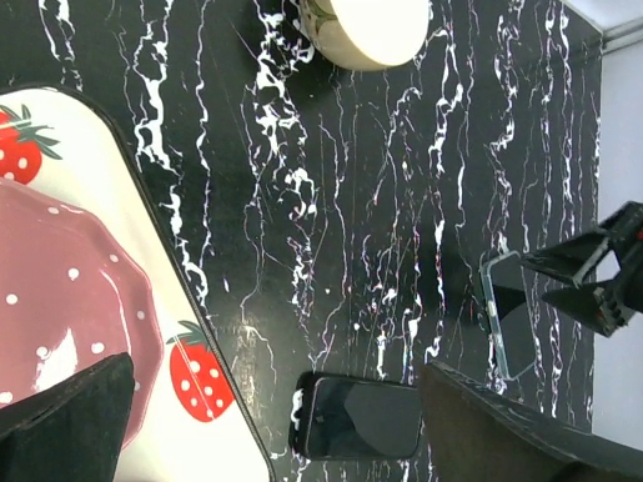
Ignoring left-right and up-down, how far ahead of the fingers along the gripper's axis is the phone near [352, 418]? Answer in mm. 127
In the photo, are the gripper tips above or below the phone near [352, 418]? above
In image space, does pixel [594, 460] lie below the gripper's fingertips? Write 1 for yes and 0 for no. 1
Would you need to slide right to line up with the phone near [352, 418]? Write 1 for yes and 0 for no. 1
